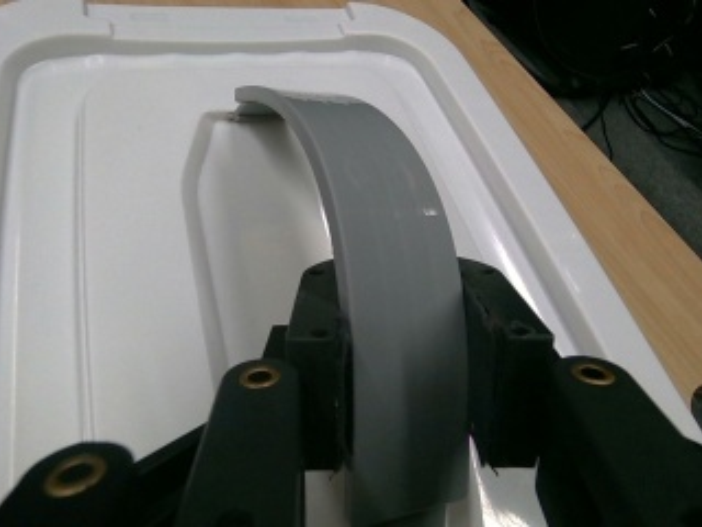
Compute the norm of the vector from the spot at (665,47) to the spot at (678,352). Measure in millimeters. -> 1689 mm
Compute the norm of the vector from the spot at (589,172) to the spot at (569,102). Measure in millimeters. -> 1381 mm
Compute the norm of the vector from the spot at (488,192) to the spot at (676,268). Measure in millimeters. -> 168 mm
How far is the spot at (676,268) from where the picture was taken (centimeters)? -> 32.9 cm
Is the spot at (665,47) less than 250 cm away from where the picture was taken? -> yes
